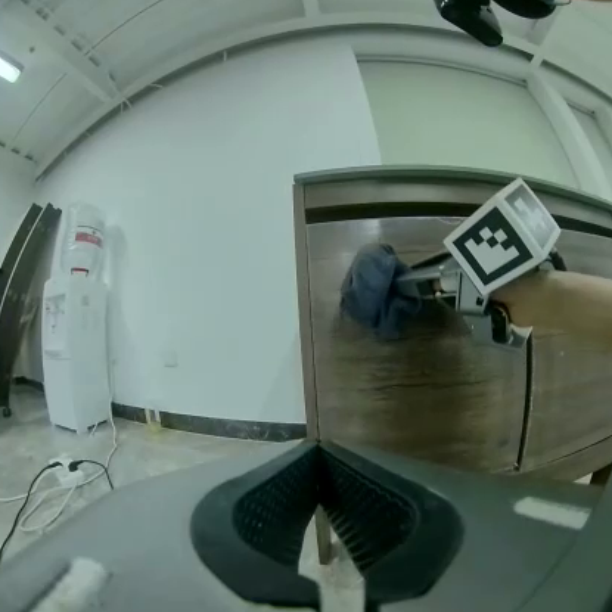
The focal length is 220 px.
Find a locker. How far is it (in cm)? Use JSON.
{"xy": [429, 390], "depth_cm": 31.0}
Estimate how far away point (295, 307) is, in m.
0.875
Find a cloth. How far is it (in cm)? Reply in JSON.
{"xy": [373, 289], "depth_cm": 27.5}
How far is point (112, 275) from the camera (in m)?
1.043
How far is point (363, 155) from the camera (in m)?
0.839
